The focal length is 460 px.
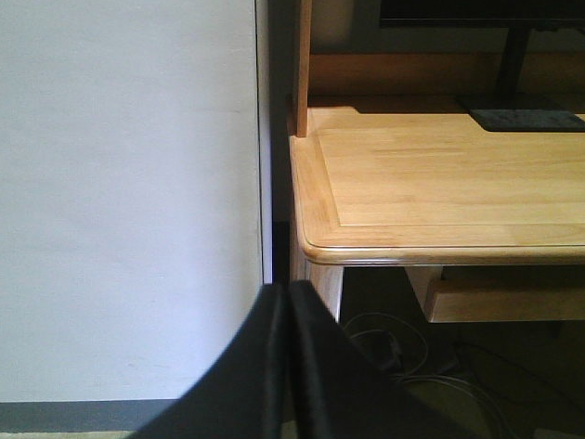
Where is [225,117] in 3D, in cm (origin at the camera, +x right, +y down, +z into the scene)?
(-9.7, -14.8, 65.7)

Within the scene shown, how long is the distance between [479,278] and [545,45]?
614mm

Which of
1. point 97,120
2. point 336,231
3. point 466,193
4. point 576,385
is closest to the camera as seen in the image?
point 336,231

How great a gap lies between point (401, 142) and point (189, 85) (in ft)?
1.059

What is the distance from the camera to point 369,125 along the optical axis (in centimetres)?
75.6

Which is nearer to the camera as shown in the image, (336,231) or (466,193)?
(336,231)

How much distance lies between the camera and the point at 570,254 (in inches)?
18.67

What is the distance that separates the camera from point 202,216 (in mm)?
761

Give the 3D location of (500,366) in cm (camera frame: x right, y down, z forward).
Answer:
(55.6, 39.1, 126.7)

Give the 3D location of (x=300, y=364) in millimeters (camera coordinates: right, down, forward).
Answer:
(1, 26, 83)

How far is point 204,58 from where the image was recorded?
657 millimetres

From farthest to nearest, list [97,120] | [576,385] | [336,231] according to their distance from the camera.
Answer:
1. [576,385]
2. [97,120]
3. [336,231]

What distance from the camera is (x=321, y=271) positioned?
0.456 m

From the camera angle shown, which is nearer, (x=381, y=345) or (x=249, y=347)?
(x=249, y=347)

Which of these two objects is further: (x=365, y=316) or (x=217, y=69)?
(x=365, y=316)

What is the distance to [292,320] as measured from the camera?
9.1 cm

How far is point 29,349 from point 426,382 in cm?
93.6

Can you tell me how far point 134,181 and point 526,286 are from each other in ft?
1.818

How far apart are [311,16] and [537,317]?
1.552 ft

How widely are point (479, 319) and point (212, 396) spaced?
52.2 centimetres

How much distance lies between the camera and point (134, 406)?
984 millimetres

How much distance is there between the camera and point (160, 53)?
0.590m

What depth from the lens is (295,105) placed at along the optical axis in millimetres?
704
